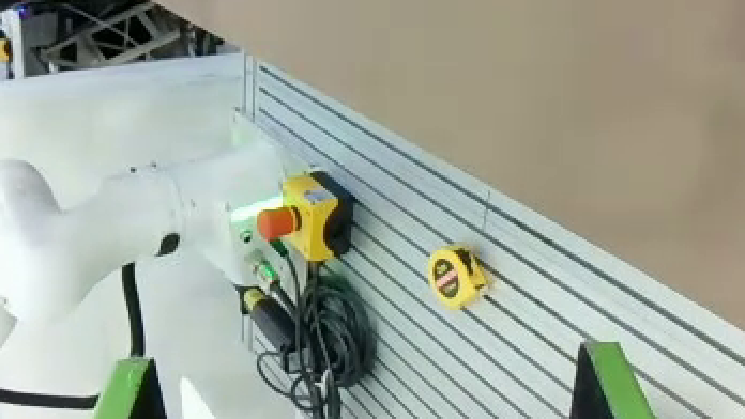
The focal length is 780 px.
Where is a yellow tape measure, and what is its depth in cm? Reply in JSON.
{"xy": [457, 278], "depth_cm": 73.3}
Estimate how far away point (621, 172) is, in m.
0.395
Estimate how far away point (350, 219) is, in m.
0.914
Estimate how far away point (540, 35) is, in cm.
43.0
